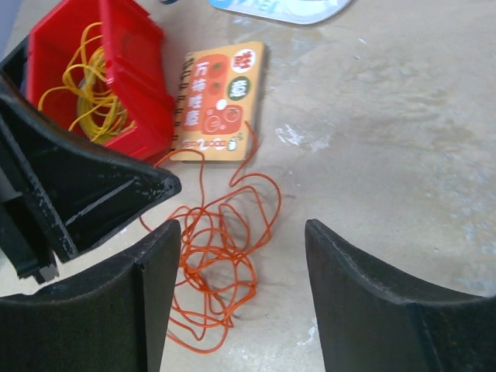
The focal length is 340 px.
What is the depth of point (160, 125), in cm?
28.9
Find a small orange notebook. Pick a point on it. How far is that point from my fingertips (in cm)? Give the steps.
Where the fingertips would meet: pixel (242, 225), depth: about 15.0 cm
Small orange notebook: pixel (222, 70), depth: about 29.1 cm
Ahead = object depth - fingertip depth = 29.1 - 15.0 = 14.1 cm
Right of the fingertips: about -1.9 cm
Down from the fingertips: about -12.0 cm
Total distance = sqrt(ahead^2 + right^2 + down^2) = sqrt(14.1^2 + (-1.9)^2 + (-12.0)^2) = 18.6 cm
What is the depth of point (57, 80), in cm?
34.9
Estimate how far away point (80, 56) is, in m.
0.366
